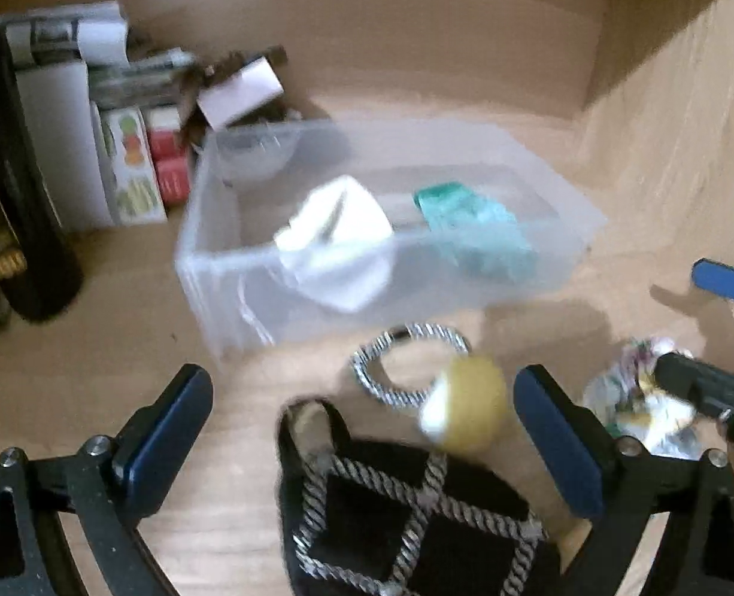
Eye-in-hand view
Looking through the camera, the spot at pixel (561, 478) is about 7 cm away.
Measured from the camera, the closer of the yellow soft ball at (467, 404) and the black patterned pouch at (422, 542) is the black patterned pouch.
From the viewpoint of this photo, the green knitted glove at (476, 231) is 18 cm away.
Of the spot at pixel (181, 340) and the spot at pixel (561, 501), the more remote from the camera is the spot at pixel (181, 340).
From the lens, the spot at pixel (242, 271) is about 15 cm away.
